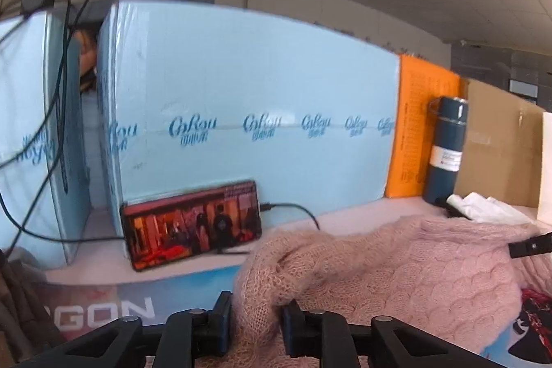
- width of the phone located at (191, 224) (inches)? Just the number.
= 2.7
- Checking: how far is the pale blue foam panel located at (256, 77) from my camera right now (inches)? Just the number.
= 12.5
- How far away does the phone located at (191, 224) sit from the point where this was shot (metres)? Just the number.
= 0.322
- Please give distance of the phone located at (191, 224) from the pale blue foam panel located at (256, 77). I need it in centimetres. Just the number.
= 18.0
